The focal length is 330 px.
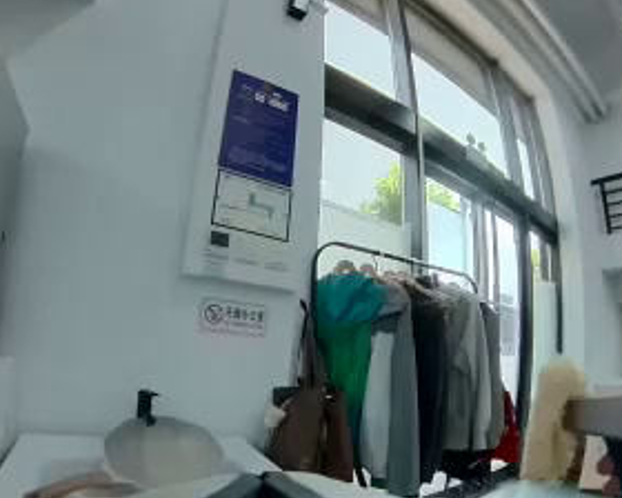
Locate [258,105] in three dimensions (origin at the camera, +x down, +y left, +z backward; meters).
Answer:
(-0.590, 0.201, -1.349)

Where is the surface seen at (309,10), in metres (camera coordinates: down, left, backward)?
(-1.292, -0.024, -1.693)

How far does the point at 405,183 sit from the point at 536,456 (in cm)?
228.8

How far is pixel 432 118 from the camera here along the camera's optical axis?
2.691 m

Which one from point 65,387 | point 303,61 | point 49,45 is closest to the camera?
point 65,387

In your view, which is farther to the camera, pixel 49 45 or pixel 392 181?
pixel 392 181

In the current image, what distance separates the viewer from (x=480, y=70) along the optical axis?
12.544 feet

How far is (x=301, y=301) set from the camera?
1.247m

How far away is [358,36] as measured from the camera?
2.482 m

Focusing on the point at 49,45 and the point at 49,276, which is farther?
the point at 49,45

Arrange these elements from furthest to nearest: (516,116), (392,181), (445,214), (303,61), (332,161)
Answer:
(516,116) > (445,214) > (392,181) > (332,161) > (303,61)

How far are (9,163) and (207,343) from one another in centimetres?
81.9

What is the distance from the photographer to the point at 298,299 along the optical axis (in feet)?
4.122

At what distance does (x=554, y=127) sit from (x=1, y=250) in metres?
5.702

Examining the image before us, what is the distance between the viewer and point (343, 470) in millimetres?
827

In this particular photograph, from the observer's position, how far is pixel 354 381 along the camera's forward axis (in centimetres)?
117.5

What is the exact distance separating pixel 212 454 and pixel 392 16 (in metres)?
3.473

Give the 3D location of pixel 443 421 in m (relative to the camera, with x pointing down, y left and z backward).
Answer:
(0.655, -0.540, -1.185)

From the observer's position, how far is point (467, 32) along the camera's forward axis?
3.639m

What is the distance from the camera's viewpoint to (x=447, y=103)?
2.978m

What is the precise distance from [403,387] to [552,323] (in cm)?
343.6

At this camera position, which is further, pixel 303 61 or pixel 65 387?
pixel 303 61

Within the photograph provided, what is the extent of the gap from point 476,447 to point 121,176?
1.687 metres
